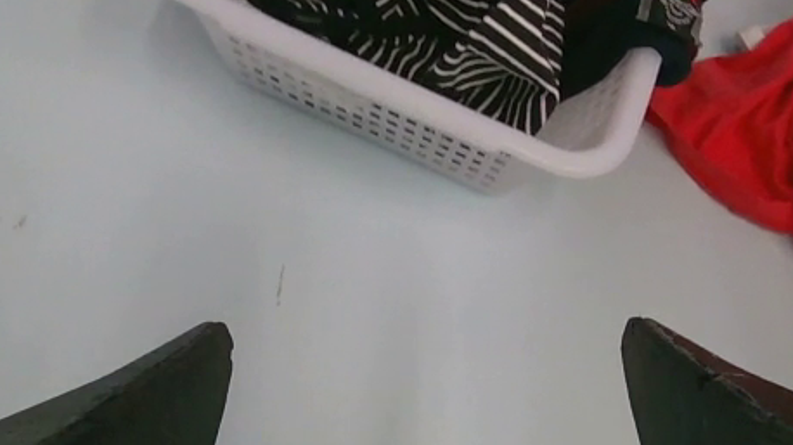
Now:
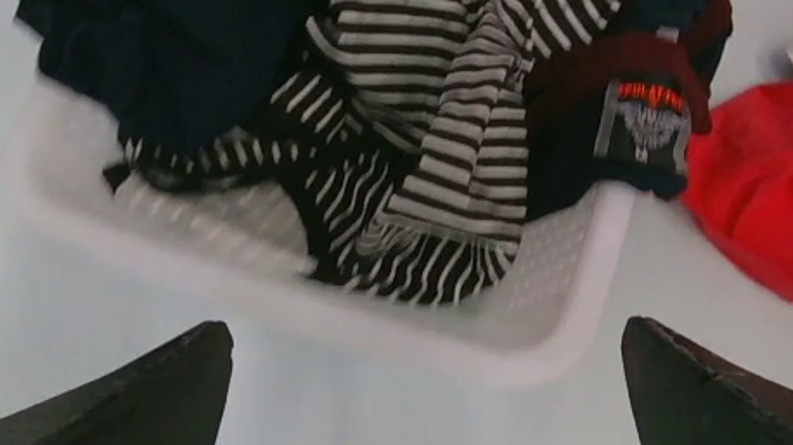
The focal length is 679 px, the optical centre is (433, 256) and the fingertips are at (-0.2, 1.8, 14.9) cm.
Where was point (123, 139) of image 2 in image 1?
out of view
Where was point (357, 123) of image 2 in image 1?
[414, 5]
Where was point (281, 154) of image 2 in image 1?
[346, 17]
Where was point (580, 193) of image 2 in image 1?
[609, 67]
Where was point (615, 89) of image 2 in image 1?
out of view
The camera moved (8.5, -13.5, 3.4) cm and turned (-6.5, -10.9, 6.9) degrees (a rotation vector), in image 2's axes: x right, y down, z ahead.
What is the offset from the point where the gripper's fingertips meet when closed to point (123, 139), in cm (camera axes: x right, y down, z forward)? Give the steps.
Same point in image 1: out of view, so can't triangulate
Depth ≈ 31.3 cm
Right of the camera = (x - centre x) × depth / focal length = (123 - 433) × 31.3 / 679 = -14.3 cm
Down from the camera = (y - centre y) × depth / focal length = (139 - 256) × 31.3 / 679 = -5.4 cm
From the fingertips = (right, down, depth) - fingertips = (-14.3, -5.4, 31.3) - (-0.2, 1.8, 14.9) = (-14.1, -7.2, 16.4) cm
Is that point where the fingertips would close? no
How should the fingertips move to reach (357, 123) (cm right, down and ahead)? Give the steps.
Same point in image 1: (414, 5)
Lens distortion: small
Without the rotation = (414, 5) rotated by (6.5, 10.9, -6.9) degrees = (509, -93)
Disparity in y = -93 - 123 = -216 px
Pixels from centre = -93 - 256 = -349 px
Depth = (focal length × move down - pixels from centre × move ahead) / disparity = (679 × (-13.5) - (-349) × 3.4) / (-216) = (-9166.5 - (-1186.6)) / (-216) = -7979.9 / (-216) = 36.9 cm
Right of the camera = (x - centre x) × depth / focal length = (357 - 433) × 36.9 / 679 = -4.1 cm
Down from the camera = (y - centre y) × depth / focal length = (123 - 256) × 36.9 / 679 = -7.2 cm
From the fingertips = (right, down, depth) - fingertips = (-4.1, -7.2, 36.9) - (-0.2, 1.8, 14.9) = (-3.9, -9.0, 22.0) cm
Is that point where the fingertips would close? no
